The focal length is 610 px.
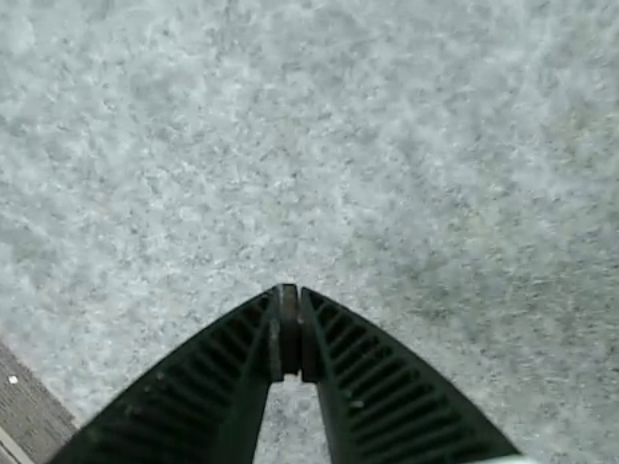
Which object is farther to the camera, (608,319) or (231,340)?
(608,319)

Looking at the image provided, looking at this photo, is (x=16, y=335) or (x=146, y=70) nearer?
(x=146, y=70)

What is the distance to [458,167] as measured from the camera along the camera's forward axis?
14.9 centimetres

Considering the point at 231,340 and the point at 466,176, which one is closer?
the point at 231,340

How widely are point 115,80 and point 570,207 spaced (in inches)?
4.68

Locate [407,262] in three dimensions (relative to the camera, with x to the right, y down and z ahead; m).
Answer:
(0.025, 0.008, 0.157)

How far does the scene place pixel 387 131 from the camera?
0.490 ft

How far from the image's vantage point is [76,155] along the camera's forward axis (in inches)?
6.45

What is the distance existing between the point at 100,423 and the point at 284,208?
80 millimetres

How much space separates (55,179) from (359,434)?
4.59 inches

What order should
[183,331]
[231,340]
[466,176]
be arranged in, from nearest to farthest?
1. [231,340]
2. [466,176]
3. [183,331]

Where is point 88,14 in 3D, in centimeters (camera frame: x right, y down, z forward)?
(-5.6, -5.5, 15.3)

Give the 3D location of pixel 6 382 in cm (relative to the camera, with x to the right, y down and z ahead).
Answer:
(-48.5, 23.9, 99.6)

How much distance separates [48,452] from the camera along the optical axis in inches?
39.59

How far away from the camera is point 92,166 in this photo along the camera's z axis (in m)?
0.164

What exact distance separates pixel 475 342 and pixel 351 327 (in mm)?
57

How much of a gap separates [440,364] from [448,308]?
0.63 inches

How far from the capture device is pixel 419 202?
0.153m

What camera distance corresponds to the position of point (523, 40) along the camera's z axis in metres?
0.139

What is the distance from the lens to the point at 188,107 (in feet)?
0.510

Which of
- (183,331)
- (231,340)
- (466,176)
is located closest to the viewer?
(231,340)

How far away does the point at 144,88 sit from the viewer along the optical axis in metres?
0.156

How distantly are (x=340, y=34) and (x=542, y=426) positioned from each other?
0.115m
